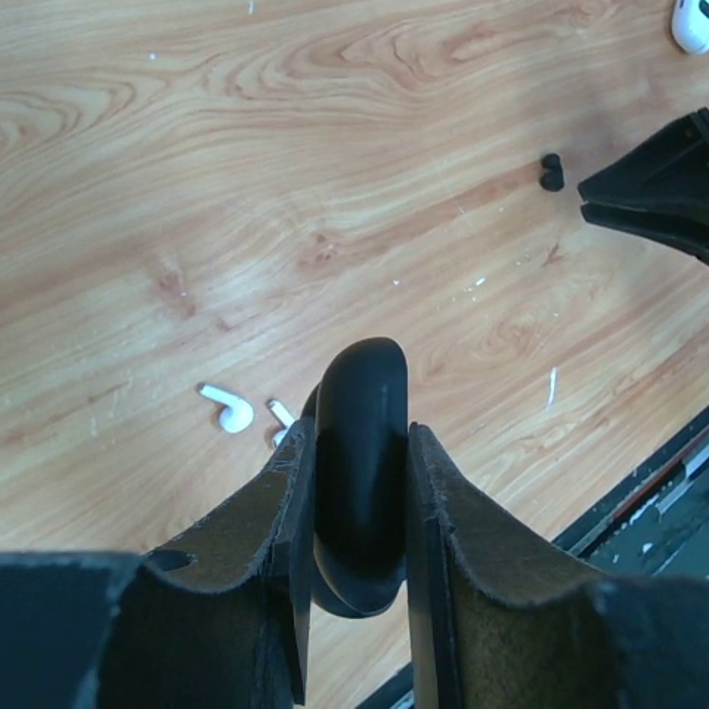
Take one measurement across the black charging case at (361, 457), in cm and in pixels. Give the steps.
True span ≈ 6.4 cm
Edge pixels: (361, 341), (361, 615)
Apparent span = 615 - 341 = 274 px
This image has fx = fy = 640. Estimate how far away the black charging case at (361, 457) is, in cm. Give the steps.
Distance from the camera = focal length × true span / apparent span = 640 × 6.4 / 274 = 14.9 cm
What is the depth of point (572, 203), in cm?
48.7
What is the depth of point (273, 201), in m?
0.359
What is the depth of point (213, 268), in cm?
34.2
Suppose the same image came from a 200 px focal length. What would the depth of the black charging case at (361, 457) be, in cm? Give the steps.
Distance from the camera = focal length × true span / apparent span = 200 × 6.4 / 274 = 4.7 cm
